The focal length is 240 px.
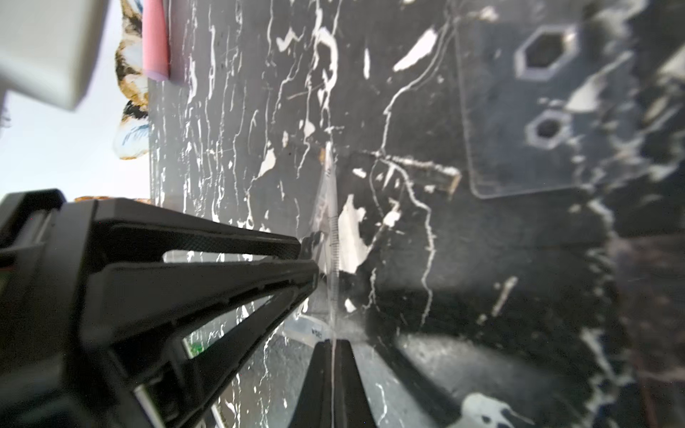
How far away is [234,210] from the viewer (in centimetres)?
19.0

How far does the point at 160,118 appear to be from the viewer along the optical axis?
0.34 meters

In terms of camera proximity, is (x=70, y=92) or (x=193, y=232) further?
(x=70, y=92)

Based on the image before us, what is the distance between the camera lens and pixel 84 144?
1.397 feet

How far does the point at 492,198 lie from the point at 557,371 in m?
0.04

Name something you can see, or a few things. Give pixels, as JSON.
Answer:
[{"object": "clear set-square ruler", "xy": [327, 207]}]

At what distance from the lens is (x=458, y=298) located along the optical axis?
3.05 inches

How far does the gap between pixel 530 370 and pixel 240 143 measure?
0.619 feet

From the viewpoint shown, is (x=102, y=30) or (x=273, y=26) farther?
(x=102, y=30)

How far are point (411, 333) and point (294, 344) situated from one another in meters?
0.08

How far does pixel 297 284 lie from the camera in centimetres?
11.2

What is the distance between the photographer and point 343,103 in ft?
0.35

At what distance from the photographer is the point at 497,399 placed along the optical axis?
71 millimetres

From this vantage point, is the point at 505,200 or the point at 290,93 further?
the point at 290,93

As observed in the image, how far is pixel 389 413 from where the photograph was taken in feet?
0.32

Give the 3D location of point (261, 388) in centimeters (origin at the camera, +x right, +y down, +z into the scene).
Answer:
(-5.3, 11.8, 17.6)

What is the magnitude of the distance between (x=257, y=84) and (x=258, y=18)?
0.04 metres

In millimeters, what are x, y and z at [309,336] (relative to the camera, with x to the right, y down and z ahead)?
(-13, 62, 133)
